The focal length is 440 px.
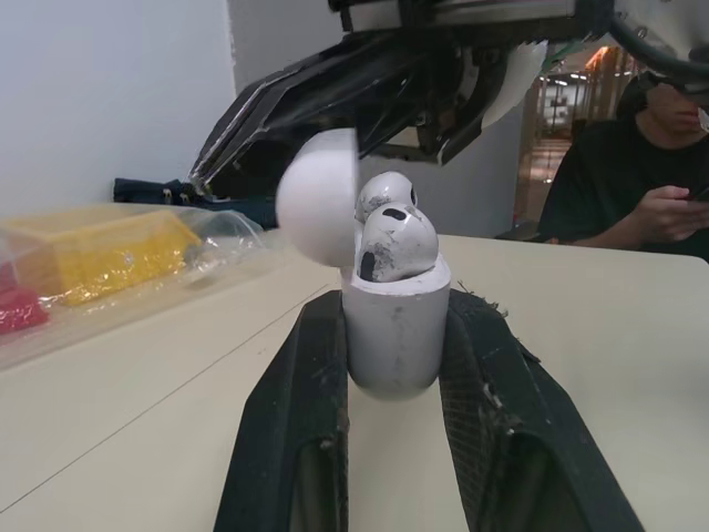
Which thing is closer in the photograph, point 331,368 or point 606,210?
point 331,368

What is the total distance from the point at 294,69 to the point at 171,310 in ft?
1.181

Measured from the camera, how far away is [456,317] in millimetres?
77

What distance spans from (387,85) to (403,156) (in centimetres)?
3.4

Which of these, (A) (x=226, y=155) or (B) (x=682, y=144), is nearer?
(A) (x=226, y=155)

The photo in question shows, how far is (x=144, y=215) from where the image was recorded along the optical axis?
19.52 inches

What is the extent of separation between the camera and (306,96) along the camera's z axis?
0.333 feet

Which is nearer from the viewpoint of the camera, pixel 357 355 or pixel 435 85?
pixel 357 355

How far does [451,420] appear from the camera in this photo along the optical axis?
77 millimetres

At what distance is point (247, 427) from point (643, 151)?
108.3cm

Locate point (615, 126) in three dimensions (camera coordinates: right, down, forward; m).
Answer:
(0.543, -0.299, 0.930)

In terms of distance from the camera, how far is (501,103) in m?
0.144

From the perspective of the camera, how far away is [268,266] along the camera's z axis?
532 mm

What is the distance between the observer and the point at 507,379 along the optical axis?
0.209 ft

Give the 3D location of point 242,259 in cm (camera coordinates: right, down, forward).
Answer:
(-14.5, -0.8, 53.0)

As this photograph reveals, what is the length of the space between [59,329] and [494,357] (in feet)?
1.374

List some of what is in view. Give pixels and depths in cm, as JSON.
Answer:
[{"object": "person", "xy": [632, 166], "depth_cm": 91.9}]

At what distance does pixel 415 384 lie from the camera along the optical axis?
0.081 meters
